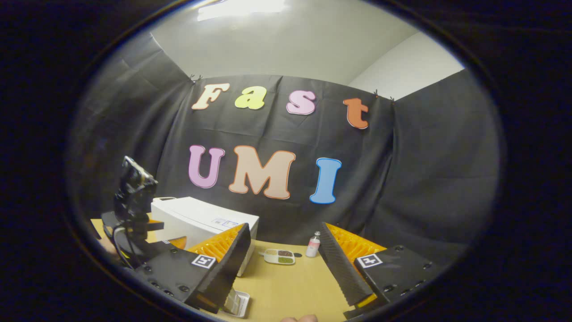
Prompt: I want to know how far the small divided dish @ (279, 256) is from the microwave @ (196, 217).
[A] 19 inches
[B] 10 inches
Response: A

Prompt: Estimate the camera's range to the small divided dish @ (279, 256).
[A] 43 inches
[B] 7 inches
[C] 24 inches
[D] 13 inches
Response: C

Prompt: Need the camera-distance difference: the spot at pixel (213, 210) minus the microwave @ (196, 217).
[A] 5 inches
[B] 3 inches
Response: A

Prompt: What distance is the spot at pixel (220, 90) from the camera at?
[A] 33 inches
[B] 72 inches
[C] 15 inches
Response: A

Prompt: Find the real distance, not the image one, between the spot at pixel (213, 210) and the little bottle @ (313, 245).
[A] 10 inches
[B] 21 inches
Response: B

Prompt: Can you tell how far the little bottle @ (313, 245) is from the camera?
[A] 14 inches
[B] 25 inches
[C] 79 inches
[D] 44 inches
Response: B

Prompt: The spot at pixel (351, 94) is how far from the camera?
[A] 65 inches
[B] 33 inches
Response: B

Prompt: Please determine how far apart the spot at pixel (220, 90) and the spot at pixel (210, 163) are.
[A] 25 inches
[B] 13 inches
Response: A

